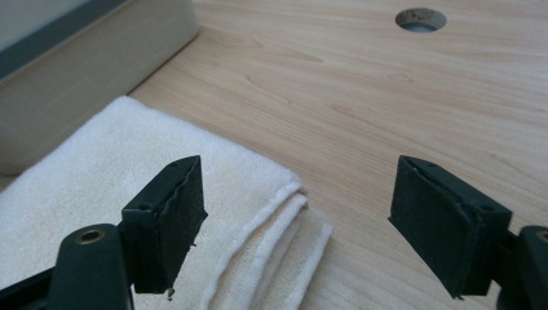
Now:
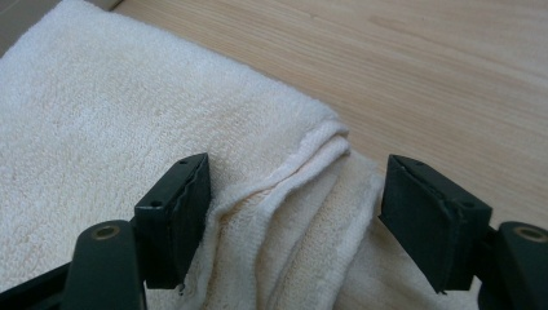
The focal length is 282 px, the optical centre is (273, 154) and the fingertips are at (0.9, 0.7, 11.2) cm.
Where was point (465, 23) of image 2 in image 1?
[397, 113]
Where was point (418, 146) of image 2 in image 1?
[360, 203]
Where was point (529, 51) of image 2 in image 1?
[438, 135]
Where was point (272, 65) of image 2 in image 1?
[258, 139]
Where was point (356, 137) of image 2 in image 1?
[317, 196]
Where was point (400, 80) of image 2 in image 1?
[350, 154]
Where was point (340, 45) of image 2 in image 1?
[309, 126]
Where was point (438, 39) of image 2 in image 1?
[378, 124]
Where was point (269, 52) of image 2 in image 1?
[256, 129]
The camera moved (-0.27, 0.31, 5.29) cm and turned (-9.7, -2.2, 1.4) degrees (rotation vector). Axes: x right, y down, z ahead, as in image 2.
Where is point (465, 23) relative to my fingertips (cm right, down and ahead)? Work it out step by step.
Match in image 1: (397, 113)
Lens distortion: small
Corrected for the turn = (397, 113) rotated by (9.7, 2.2, -1.4) degrees = (414, 58)
Shift in x = 414 − 465 = -51 px
Pixels from centre = 414 − 273 = 141 px
Depth = (focal length × move right − pixels from centre × move ahead) / shift = (282 × (-0.27) − 141 × 5.29) / (-51) = (-76.14 − 745.89) / (-51) = -822.03 / (-51) = 16.1 cm
Right of the camera ≈ 11.1 cm
Down from the camera ≈ -7.6 cm
From the fingertips = (right, down, depth) − fingertips = (11.1, -7.6, 16.1) − (0.9, 0.7, 11.2) = (10.2, -8.3, 4.9) cm
Between the fingers? no
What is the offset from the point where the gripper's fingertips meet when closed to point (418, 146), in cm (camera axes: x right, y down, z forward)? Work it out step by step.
Match in image 1: (360, 203)
Lens distortion: small
Corrected for the turn = (360, 203) rotated by (9.7, 2.2, -1.4) degrees = (371, 153)
Shift in x = 371 − 418 = -47 px
Pixels from centre = 371 − 273 = 98 px
Depth = (focal length × move right − pixels from centre × move ahead) / shift = (282 × (-0.27) − 98 × 5.29) / (-47) = (-76.14 − 518.42) / (-47) = -594.56 / (-47) = 12.7 cm
Right of the camera = (x − centre x) × depth / focal length = (418 − 273) × 12.7 / 282 = 6.5 cm
Down from the camera = (y − centre y) × depth / focal length = (146 − 154) × 12.7 / 282 = -0.4 cm
From the fingertips = (right, down, depth) − fingertips = (6.5, -0.4, 12.7) − (0.9, 0.7, 11.2) = (5.6, -1.1, 1.5) cm
Between the fingers? no
